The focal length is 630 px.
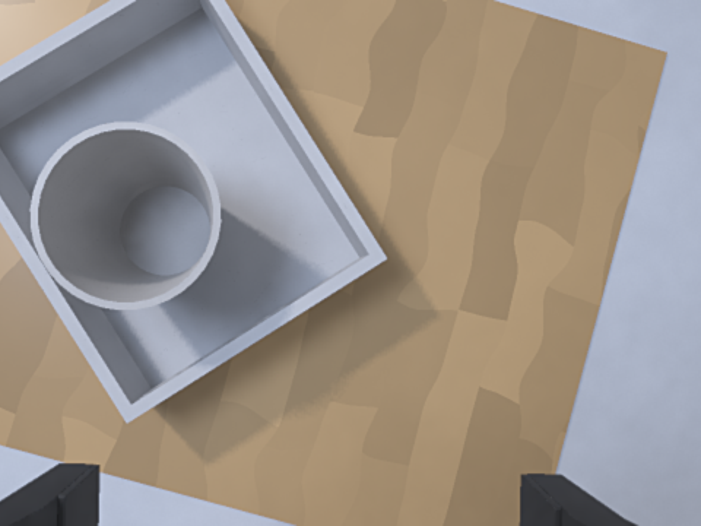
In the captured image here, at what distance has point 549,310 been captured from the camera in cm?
34.8

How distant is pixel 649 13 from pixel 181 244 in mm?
287

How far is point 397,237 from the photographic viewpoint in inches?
13.45

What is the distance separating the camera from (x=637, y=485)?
1.156 ft

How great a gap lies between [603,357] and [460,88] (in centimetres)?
16.6

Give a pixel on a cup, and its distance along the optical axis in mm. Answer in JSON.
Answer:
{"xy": [124, 215], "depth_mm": 321}

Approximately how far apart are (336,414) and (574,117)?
0.680 feet

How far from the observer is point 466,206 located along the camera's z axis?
346 mm

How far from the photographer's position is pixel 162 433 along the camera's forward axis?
32.7 cm

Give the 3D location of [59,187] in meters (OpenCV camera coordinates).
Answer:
(-0.121, -0.031, 0.254)

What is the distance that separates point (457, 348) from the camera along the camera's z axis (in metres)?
0.34

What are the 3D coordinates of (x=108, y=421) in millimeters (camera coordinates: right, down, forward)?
(-127, 83, 324)

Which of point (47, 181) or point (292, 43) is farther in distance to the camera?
point (292, 43)

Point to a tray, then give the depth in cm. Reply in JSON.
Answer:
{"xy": [235, 139], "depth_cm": 33.2}

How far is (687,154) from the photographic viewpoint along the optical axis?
1.181ft

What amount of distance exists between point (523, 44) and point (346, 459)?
0.804 feet

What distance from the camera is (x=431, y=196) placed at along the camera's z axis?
0.34 meters
